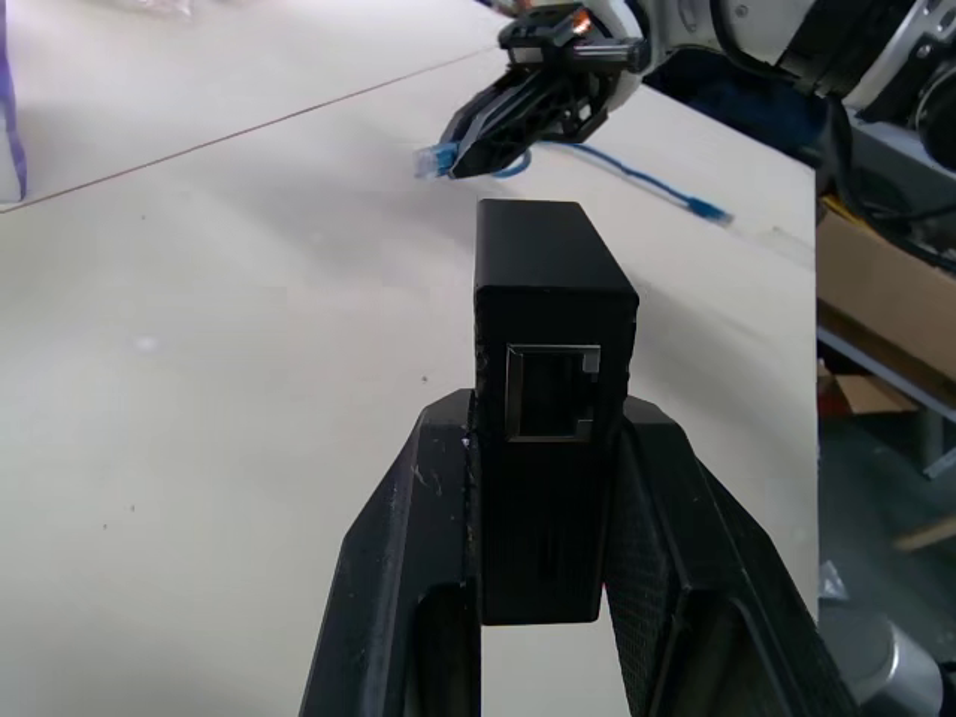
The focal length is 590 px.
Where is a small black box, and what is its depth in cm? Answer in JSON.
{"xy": [556, 302], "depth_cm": 7.3}
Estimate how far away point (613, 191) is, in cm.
44.2
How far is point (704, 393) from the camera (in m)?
0.310
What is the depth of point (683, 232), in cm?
43.7
